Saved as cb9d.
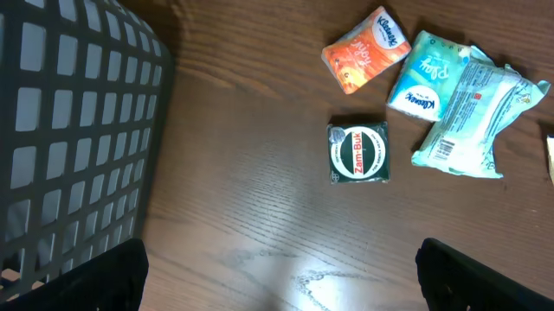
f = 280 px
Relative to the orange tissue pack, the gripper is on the left.
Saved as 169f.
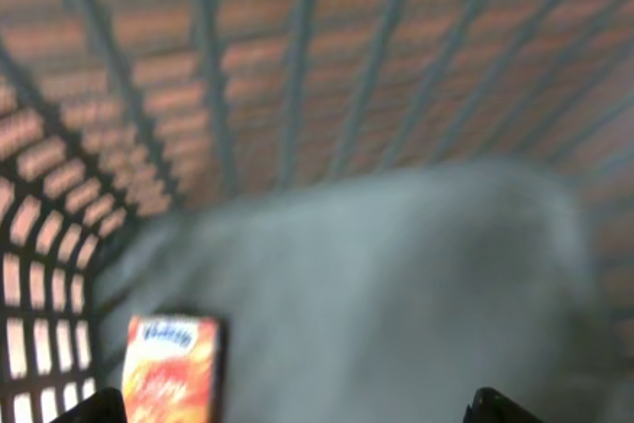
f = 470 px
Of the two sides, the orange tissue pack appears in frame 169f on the left.
